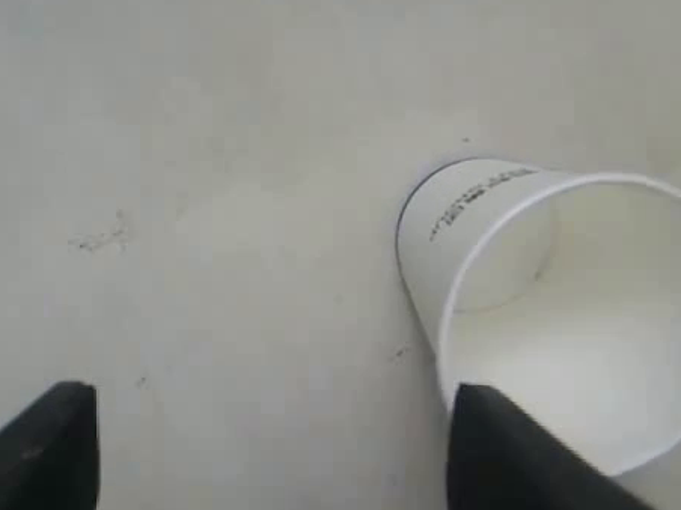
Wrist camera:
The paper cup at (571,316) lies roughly 13 cm from the fingertips.
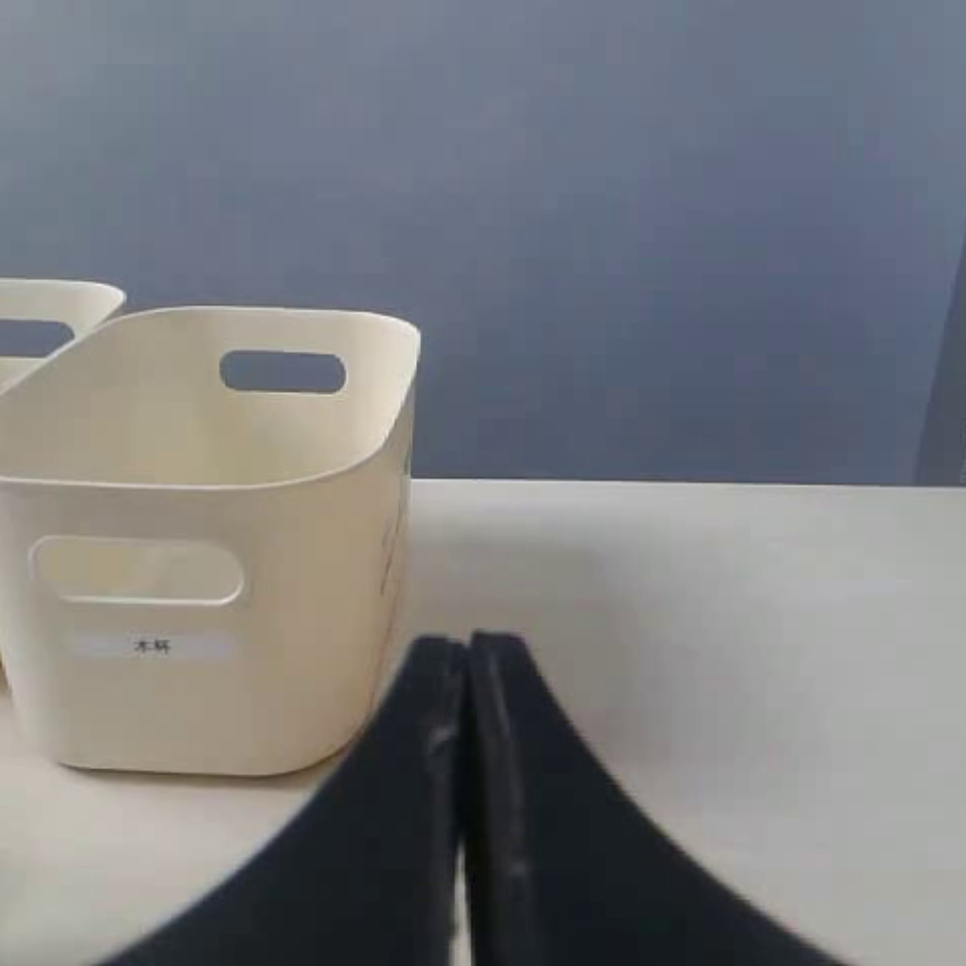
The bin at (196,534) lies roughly 26 cm from the fingertips.
